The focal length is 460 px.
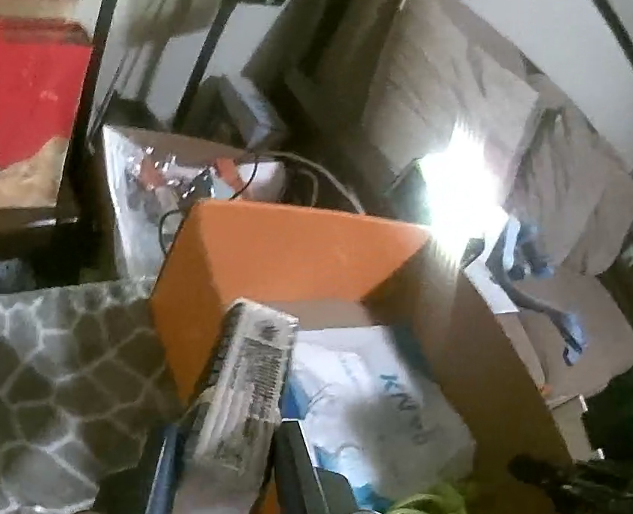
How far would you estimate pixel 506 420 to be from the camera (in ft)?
1.155

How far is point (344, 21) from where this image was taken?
0.936 m

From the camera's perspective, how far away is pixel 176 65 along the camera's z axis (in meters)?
0.978

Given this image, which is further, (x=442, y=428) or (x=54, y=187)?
(x=54, y=187)

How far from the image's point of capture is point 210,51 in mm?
859

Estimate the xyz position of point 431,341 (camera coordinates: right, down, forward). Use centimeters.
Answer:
(10.8, 7.4, 41.8)

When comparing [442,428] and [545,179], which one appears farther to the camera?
[545,179]

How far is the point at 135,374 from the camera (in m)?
0.266

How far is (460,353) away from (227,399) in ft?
1.035

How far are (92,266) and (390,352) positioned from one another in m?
0.427

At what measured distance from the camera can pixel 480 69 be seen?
1.001 meters

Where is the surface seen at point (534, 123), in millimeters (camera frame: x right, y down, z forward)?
(671, -411, 1266)

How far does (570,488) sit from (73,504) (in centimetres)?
32.0

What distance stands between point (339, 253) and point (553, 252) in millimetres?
1443

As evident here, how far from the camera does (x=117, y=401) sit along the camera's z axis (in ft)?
0.813

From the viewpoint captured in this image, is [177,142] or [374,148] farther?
[374,148]

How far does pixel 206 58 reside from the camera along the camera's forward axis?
868 mm
